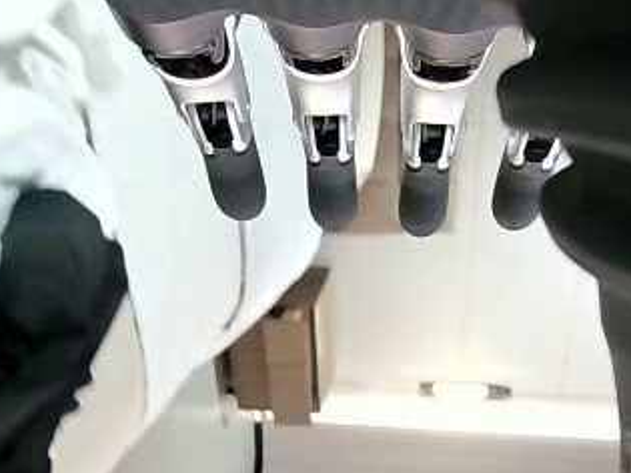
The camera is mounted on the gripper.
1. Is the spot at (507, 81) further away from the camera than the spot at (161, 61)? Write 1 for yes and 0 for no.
0
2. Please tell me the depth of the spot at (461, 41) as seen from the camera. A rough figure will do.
11 cm
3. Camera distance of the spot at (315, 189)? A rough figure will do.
17 cm
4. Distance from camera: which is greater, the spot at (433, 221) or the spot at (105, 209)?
The spot at (105, 209)
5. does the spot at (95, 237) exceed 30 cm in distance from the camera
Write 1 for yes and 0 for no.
1
